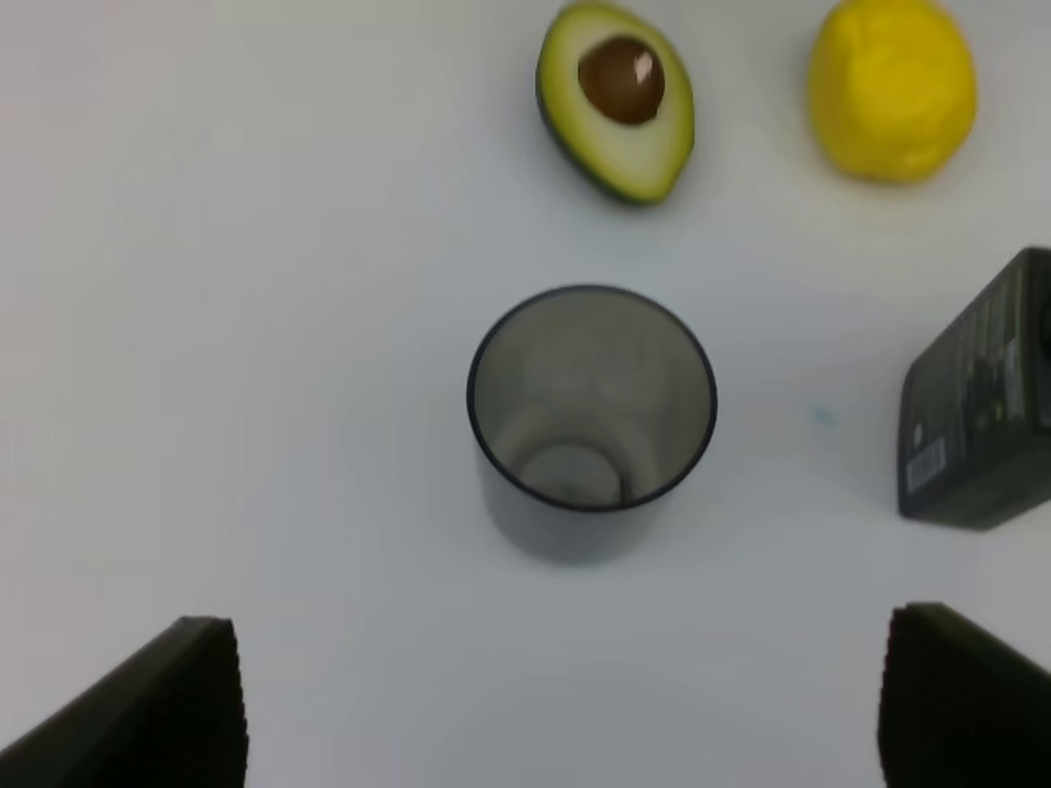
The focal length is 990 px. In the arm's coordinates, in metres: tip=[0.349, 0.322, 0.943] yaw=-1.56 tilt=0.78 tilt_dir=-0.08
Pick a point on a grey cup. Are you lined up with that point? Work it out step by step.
Grey cup: pixel (592, 421)
Where the gripper would land if lowered vertically: (480, 738)
Offset right in the picture ≈ 0.037 m
Offset up in the picture ≈ 0.106 m
Picture right, in the arm's axes = (cos(yaw), sin(yaw)) = (cos(-1.56), sin(-1.56)) = (0.011, -1.000)
Picture up, in the arm's axes = (-sin(yaw), cos(yaw)) = (1.000, 0.011)
Move = offset right × picture right + offset up × picture up = 0.037 × (0.011, -1.000) + 0.106 × (1.000, 0.011) = (0.106, -0.036) m
Target = tip + move = (0.349, 0.322) + (0.106, -0.036) = (0.455, 0.286) m
Length of the move = √(0.106² + (-0.036)²) = 0.112 m
Lined up (within 0.02 m)? 0.112 ≥ 0.02, so no
